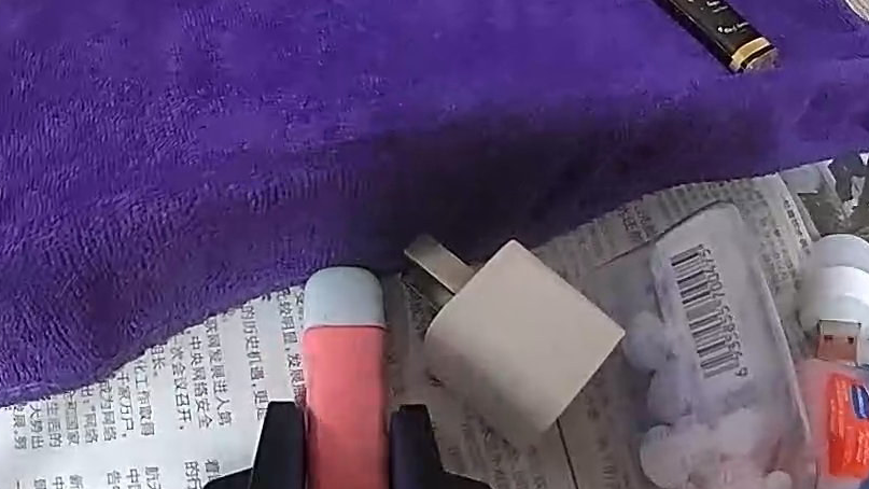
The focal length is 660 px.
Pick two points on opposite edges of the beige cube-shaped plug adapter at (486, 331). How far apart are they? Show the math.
Real span ≈ 3.0 cm
Edges: (441, 387), (543, 263)
Span in pixels = √((543 - 441)² + (387 - 263)²) = 161 px
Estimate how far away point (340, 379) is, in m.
0.121
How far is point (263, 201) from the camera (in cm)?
11.1
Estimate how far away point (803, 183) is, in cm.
16.7
